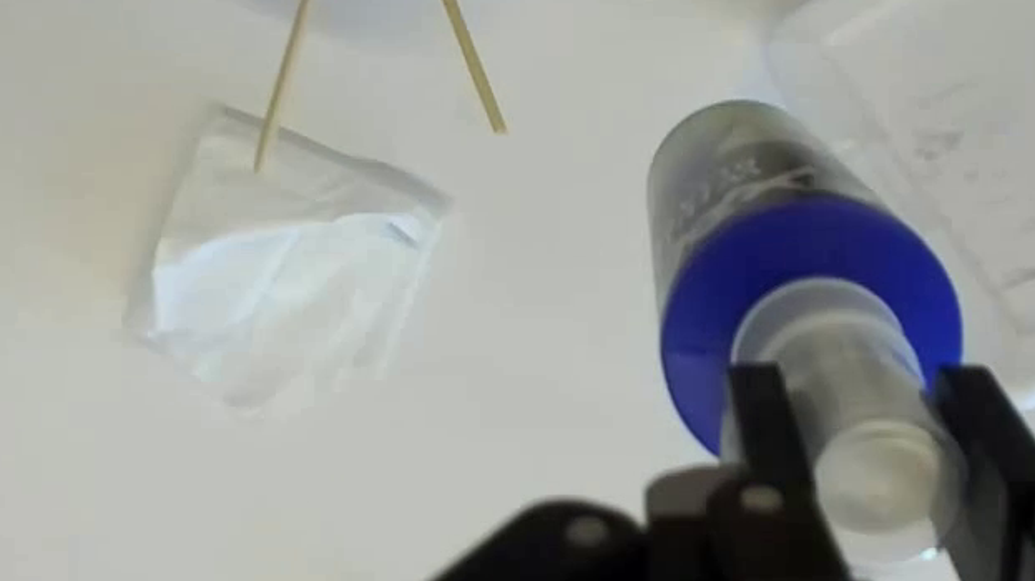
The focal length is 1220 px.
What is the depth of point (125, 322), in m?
0.56
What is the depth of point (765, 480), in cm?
13.0
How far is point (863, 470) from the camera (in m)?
0.16
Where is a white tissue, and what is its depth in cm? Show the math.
Location: (298, 239)
Edge pixels: (232, 403), (332, 150)
Apparent size = √((332 - 232)² + (403 - 150)²) = 272 px
Real size ≈ 13.1 cm
Depth = focal length × real size / apparent size = 1220 × 13.1 / 272 = 58.8 cm
